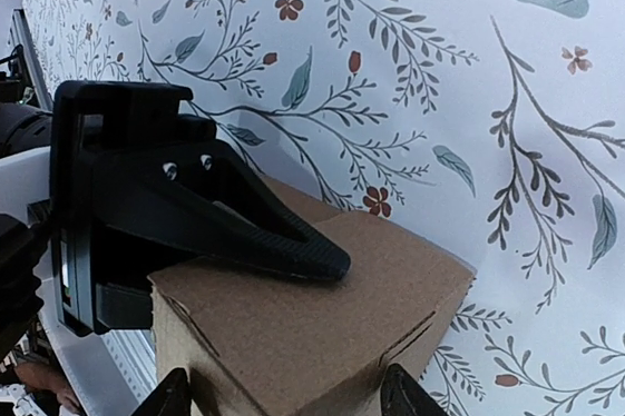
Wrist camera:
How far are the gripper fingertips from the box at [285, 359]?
0.017 m
